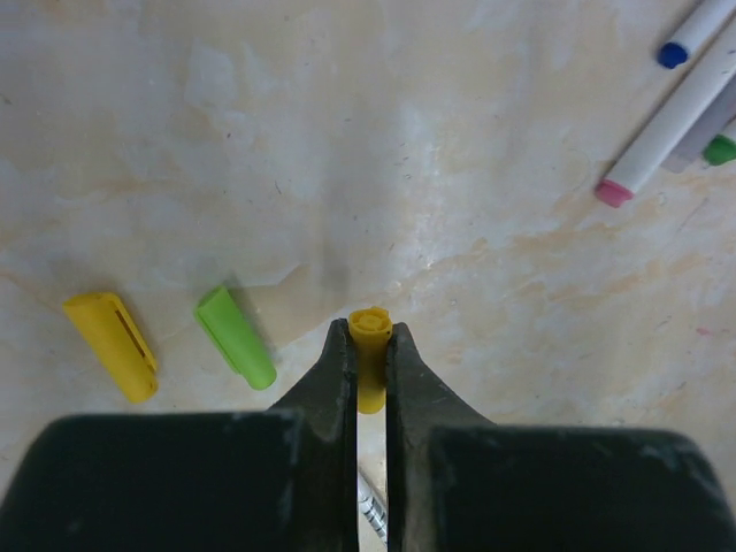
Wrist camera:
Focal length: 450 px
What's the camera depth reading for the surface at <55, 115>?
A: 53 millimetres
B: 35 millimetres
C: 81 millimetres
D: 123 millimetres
D: 123 millimetres
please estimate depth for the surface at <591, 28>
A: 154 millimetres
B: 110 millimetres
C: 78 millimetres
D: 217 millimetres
A: 154 millimetres
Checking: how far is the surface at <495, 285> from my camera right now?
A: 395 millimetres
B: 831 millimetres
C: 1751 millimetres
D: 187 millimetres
D: 187 millimetres
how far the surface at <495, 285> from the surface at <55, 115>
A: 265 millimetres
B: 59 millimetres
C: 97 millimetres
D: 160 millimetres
D: 160 millimetres
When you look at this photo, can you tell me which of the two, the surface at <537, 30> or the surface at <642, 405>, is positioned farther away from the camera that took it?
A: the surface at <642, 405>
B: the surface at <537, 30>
A: the surface at <642, 405>
